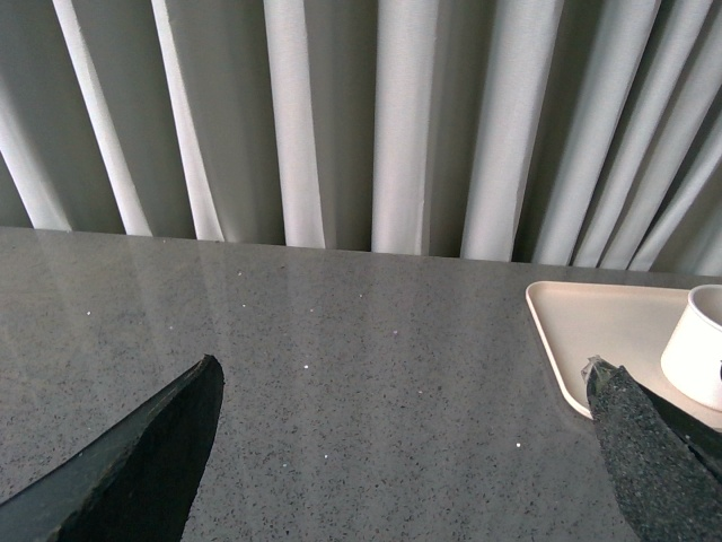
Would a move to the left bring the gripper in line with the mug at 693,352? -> no
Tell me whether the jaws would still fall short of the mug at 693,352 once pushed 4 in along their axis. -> yes
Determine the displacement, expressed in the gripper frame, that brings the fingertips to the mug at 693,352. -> 11.2 in right, 7.3 in down and 9.1 in forward
